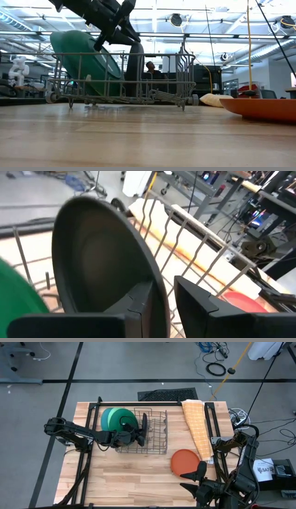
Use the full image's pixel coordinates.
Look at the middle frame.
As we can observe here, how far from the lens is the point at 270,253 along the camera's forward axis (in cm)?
42.6

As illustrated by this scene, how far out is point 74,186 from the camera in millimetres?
2199

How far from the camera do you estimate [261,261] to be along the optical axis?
1.622 ft

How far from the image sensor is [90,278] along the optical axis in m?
0.177

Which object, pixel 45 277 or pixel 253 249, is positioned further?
pixel 253 249

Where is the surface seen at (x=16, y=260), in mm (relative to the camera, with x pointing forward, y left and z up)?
(296, 256, -10)

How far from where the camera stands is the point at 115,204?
1.720 feet

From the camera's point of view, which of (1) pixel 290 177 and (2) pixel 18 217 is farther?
(2) pixel 18 217

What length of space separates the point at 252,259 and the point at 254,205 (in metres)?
0.632

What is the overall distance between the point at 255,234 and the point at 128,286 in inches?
154.50

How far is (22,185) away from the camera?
70.31 inches

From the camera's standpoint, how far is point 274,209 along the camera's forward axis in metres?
0.844

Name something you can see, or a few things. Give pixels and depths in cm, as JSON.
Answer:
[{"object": "black plate", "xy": [97, 259], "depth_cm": 16.1}]

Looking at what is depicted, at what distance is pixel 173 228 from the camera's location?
553 millimetres

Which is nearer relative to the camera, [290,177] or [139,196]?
[290,177]

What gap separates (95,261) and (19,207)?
1898mm

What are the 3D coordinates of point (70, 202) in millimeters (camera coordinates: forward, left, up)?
(140, 71, 48)

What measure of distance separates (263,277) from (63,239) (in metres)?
0.695
